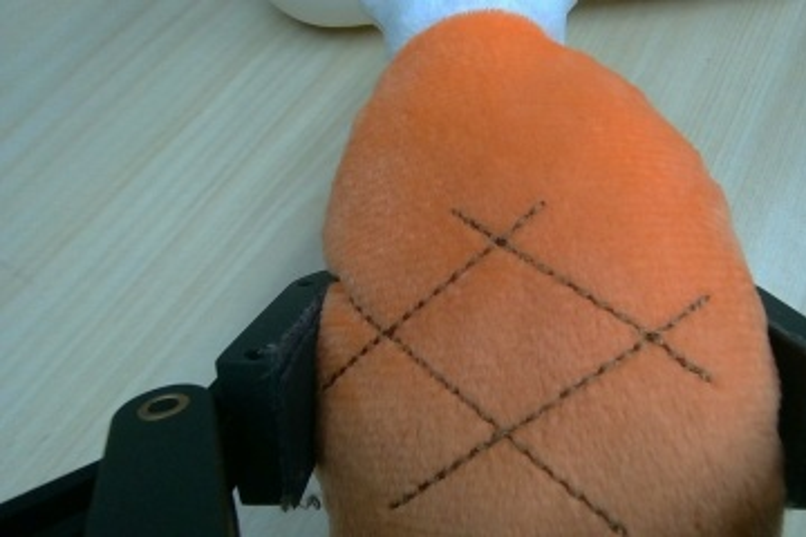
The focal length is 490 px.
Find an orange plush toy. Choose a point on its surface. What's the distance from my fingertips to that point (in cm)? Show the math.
Where the fingertips would meet: pixel (516, 301), depth ≈ 11.4 cm
Orange plush toy: pixel (549, 377), depth ≈ 6.2 cm
Ahead = object depth - fingertip depth = 6.2 - 11.4 = -5.2 cm
Right of the fingertips ≈ 0.0 cm
Down from the fingertips ≈ 0.6 cm
Straight-line distance = √(ahead² + right² + down²) = √((-5.2)² + 0.0² + 0.6²) = 5.2 cm
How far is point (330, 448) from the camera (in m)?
0.07
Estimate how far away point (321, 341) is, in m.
0.07
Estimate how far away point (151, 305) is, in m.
0.15
